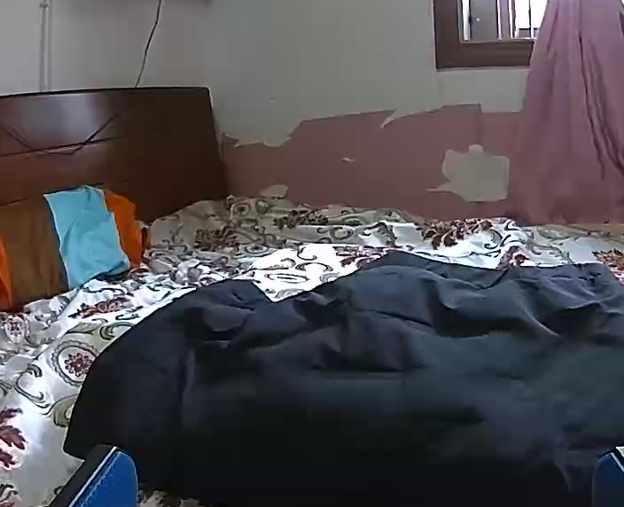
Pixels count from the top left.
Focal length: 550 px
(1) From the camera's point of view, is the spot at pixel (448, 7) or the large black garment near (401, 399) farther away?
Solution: The spot at pixel (448, 7)
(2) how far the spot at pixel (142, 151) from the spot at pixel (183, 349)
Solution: About 1.31 meters
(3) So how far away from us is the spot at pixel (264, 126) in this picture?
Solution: About 1.91 meters
